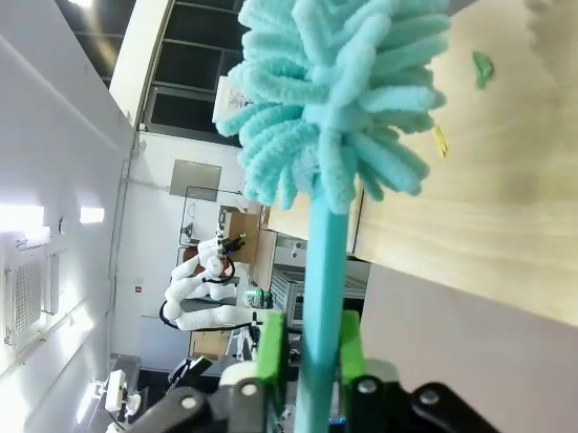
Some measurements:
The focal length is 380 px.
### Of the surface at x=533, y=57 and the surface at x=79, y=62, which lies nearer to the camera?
The surface at x=533, y=57, by the look of it.

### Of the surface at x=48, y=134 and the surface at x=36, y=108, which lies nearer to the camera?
The surface at x=36, y=108, by the look of it.

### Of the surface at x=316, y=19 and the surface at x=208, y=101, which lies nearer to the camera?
The surface at x=316, y=19, by the look of it.

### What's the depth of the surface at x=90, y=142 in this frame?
Roughly 3.66 metres from the viewpoint.

